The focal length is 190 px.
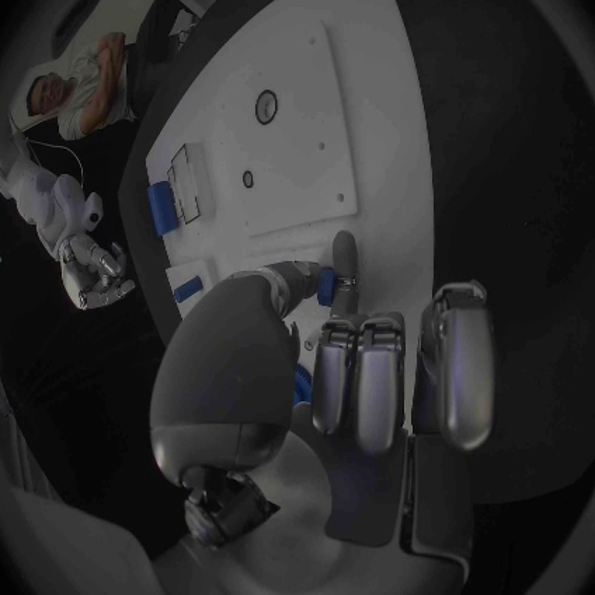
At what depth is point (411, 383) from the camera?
0.485ft

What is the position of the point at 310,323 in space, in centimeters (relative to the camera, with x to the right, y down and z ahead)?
(1.3, 2.0, 18.1)

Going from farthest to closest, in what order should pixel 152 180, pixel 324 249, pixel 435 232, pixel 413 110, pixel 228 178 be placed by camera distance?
pixel 152 180
pixel 228 178
pixel 324 249
pixel 435 232
pixel 413 110

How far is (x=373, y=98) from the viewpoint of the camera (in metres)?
0.09

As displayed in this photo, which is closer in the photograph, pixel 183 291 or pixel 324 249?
pixel 324 249

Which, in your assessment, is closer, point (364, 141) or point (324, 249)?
point (364, 141)

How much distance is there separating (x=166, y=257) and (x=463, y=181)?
0.42 meters

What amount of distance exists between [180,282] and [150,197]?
11.5cm

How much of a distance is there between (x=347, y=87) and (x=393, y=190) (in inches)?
2.52

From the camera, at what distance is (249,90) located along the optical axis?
0.12 metres

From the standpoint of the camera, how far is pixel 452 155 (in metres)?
0.08

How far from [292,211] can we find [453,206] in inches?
4.52

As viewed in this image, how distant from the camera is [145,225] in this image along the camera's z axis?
33.1cm

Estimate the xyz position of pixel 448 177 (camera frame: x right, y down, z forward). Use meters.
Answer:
(0.094, -0.061, 0.087)

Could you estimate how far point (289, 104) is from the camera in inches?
4.29

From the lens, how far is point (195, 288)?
0.23m

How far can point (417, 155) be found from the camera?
3.55 inches

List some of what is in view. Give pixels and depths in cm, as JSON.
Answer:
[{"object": "small blue peg", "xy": [327, 285], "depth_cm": 12.9}]
